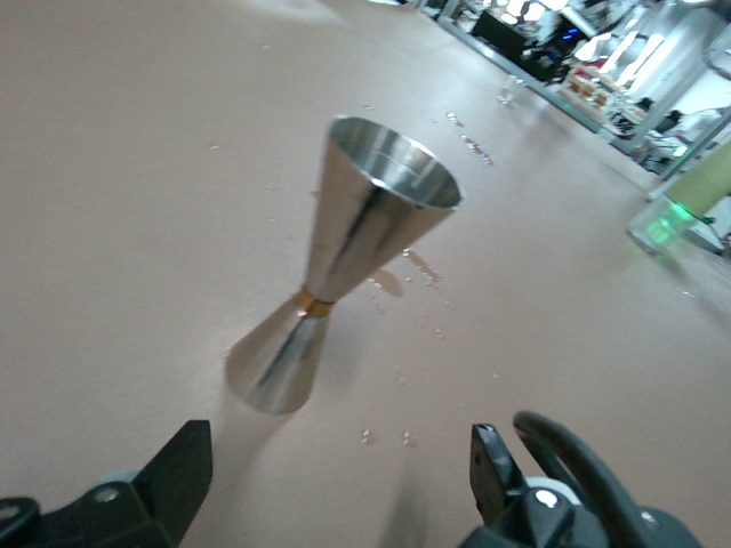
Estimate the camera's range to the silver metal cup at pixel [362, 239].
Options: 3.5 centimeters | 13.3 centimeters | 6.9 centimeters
13.3 centimeters
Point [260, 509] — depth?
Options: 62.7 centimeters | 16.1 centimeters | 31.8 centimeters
16.1 centimeters
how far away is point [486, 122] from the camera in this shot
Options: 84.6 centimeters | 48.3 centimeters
84.6 centimeters
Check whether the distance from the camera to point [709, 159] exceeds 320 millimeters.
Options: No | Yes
Yes
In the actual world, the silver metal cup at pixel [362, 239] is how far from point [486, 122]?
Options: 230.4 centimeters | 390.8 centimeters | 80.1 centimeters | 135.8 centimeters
80.1 centimeters
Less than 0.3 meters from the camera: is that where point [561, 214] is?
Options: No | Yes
No
